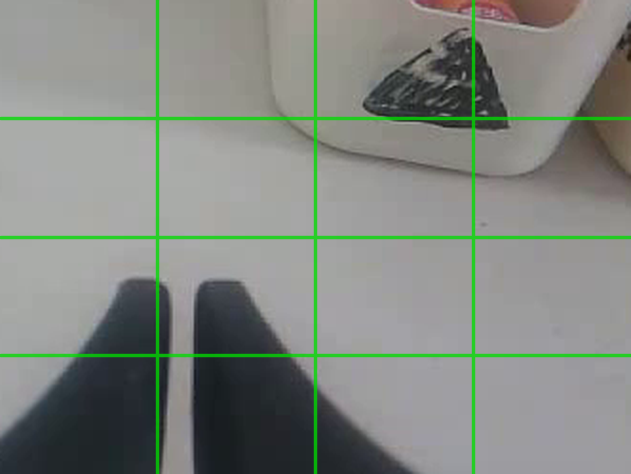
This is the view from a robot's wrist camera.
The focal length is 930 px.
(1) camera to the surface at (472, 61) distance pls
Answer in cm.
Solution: 44.7 centimeters
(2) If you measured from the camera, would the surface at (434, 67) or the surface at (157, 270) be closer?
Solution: The surface at (157, 270)
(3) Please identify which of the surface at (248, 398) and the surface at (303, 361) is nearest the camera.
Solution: The surface at (248, 398)
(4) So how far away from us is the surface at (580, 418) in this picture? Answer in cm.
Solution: 38.5 centimeters
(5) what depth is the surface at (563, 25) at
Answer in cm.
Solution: 43.4 centimeters
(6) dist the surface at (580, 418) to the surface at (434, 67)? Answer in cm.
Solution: 16.6 centimeters
